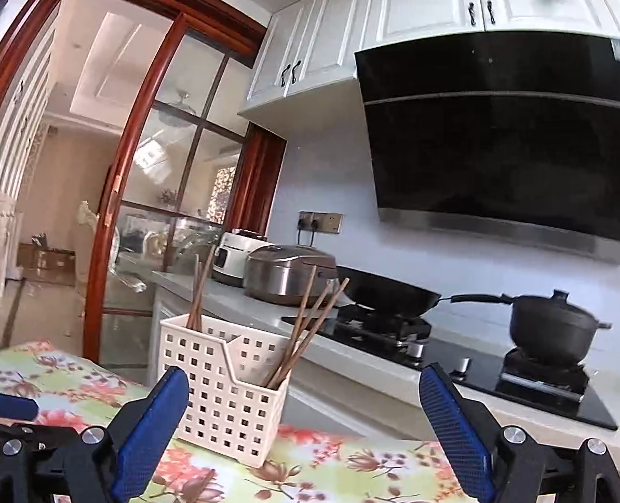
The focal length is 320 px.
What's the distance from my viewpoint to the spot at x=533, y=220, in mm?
Close to 769 mm.
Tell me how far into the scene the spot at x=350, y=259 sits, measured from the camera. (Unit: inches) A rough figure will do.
Looks like 52 in.
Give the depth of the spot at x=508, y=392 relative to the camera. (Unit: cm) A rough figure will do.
Depth: 45 cm.
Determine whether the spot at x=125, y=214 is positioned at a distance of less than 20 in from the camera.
No.
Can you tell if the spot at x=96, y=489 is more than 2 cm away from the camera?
Yes.
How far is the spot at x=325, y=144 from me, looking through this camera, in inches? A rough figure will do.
Approximately 61 in.
